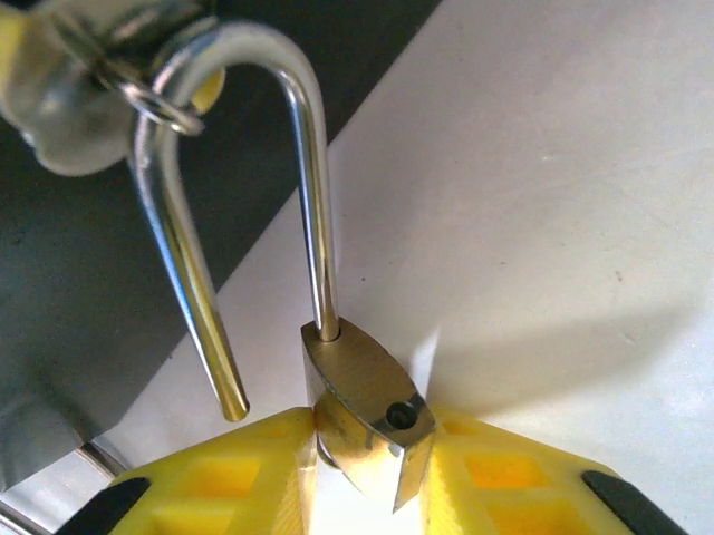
Operator: Check: the shackle at (307, 190) nearer than 9.5 centimeters to camera?
A) Yes B) No
Robot: A
Operator: I'm checking: the padlock at (359, 385) further than 20 centimeters from the camera?
A) Yes B) No
Robot: B
Operator: Could you work out the distance between the padlock at (359, 385) and the spot at (596, 115)?
A) 12.6 centimeters B) 6.3 centimeters C) 3.1 centimeters D) 1.6 centimeters
Robot: B
Operator: Compare the spot at (368, 372) with the spot at (158, 349): which one is closer to the camera?
A) the spot at (368, 372) B) the spot at (158, 349)
Robot: A
